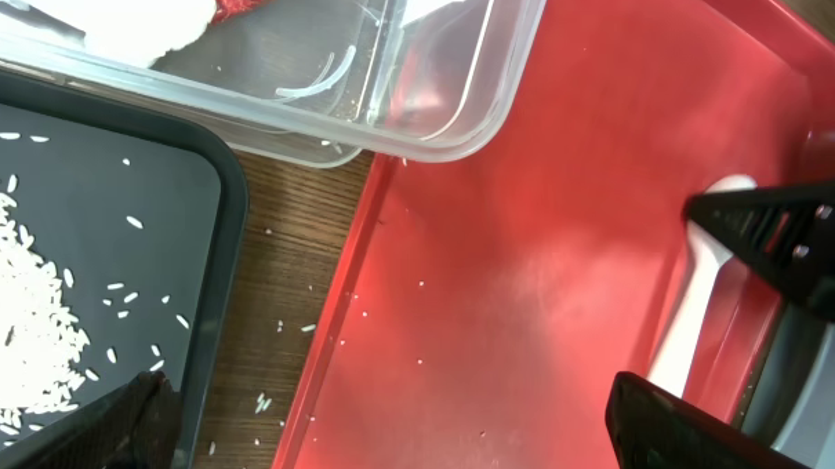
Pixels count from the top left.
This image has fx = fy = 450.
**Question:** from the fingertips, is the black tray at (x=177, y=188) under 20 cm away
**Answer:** Yes.

